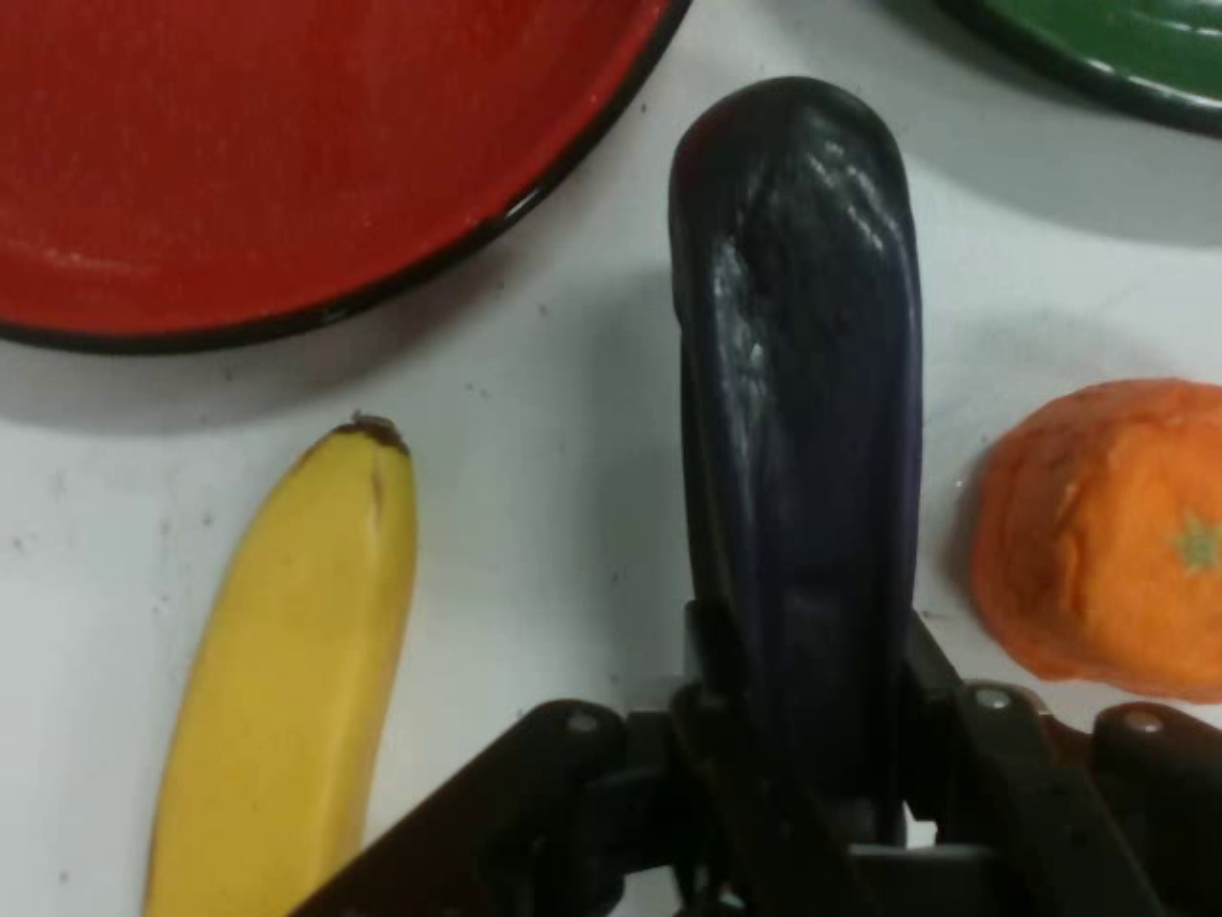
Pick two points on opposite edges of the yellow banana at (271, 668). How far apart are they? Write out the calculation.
True size ≈ 3.9 cm
Edge pixels: (198, 653), (390, 694)
Apparent size = sqrt((390 - 198)^2 + (694 - 653)^2) = 196 px
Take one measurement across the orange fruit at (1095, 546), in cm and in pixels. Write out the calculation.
True size ≈ 5.4 cm
Edge pixels: (1095, 384), (1095, 681)
Apparent size = 681 - 384 = 297 px
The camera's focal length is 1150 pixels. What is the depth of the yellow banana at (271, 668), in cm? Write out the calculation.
Distance from the camera = focal length * true size / apparent size = 1150 * 3.9 / 196 = 22.9 cm
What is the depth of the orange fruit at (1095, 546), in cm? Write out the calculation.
Distance from the camera = focal length * true size / apparent size = 1150 * 5.4 / 297 = 20.9 cm
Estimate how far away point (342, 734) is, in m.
0.225
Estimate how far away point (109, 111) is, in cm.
26.2
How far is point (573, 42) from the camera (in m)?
0.247
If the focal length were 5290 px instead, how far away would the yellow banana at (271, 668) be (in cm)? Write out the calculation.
Distance from the camera = focal length * true size / apparent size = 5290 * 3.9 / 196 = 105.3 cm
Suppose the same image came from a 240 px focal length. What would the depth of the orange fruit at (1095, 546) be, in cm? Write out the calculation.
Distance from the camera = focal length * true size / apparent size = 240 * 5.4 / 297 = 4.4 cm
